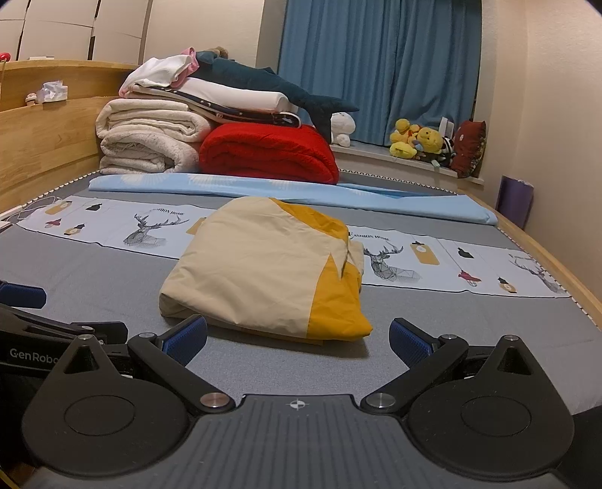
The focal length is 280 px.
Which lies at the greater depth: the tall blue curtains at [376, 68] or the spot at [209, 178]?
Probably the tall blue curtains at [376, 68].

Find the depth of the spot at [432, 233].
88.2 cm from the camera.

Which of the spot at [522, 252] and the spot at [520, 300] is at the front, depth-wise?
It's the spot at [520, 300].

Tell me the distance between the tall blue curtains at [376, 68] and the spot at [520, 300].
I'd say 200.9 cm.

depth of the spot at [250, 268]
Around 43.0 cm.

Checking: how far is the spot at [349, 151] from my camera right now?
I'd estimate 150.9 cm.

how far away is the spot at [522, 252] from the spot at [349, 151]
105.1 cm

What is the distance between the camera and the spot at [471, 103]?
Estimated at 176.4 cm.

